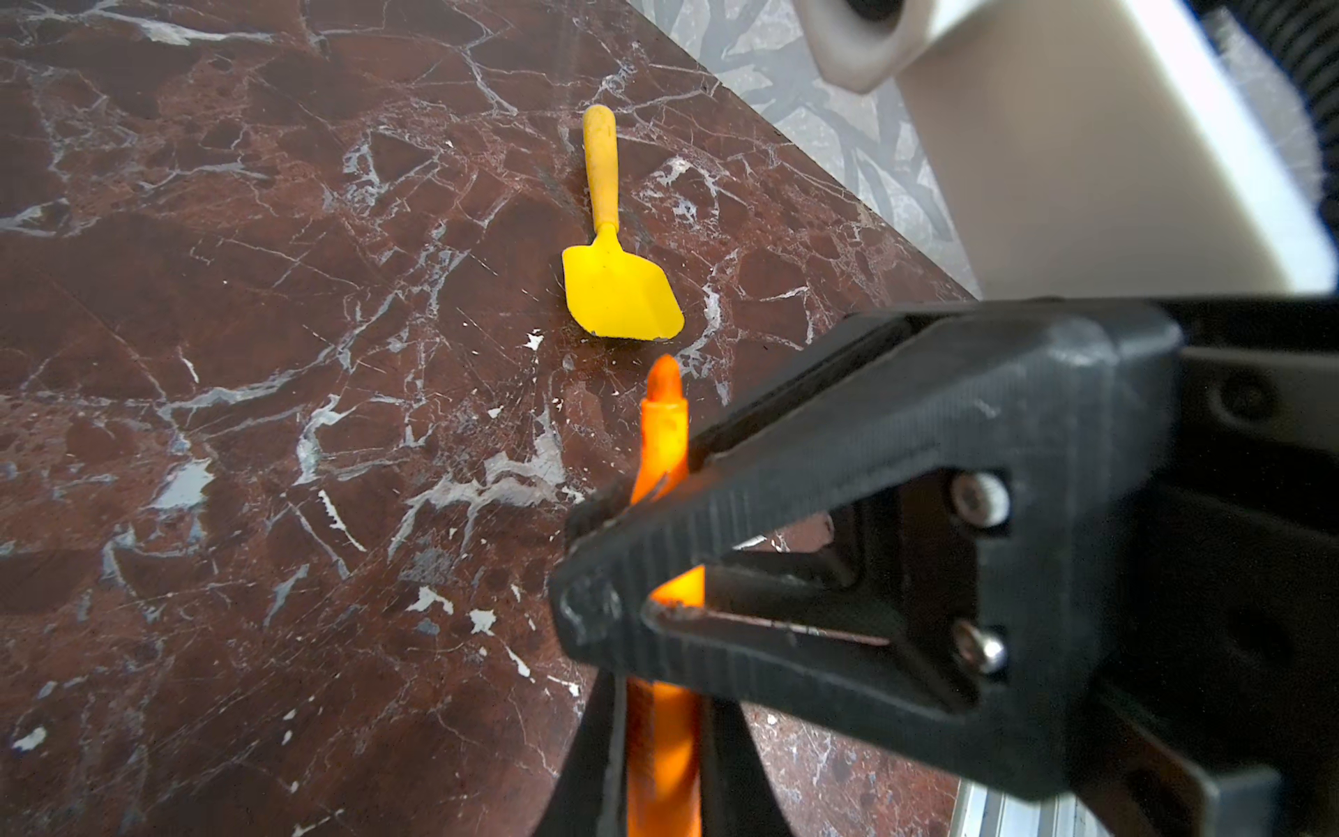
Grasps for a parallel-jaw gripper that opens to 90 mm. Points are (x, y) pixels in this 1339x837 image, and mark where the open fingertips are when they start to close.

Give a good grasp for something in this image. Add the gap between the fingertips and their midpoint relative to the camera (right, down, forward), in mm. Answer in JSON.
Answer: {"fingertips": [[577, 232], [630, 241]], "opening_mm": 39, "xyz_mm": [-44, -118, 330]}

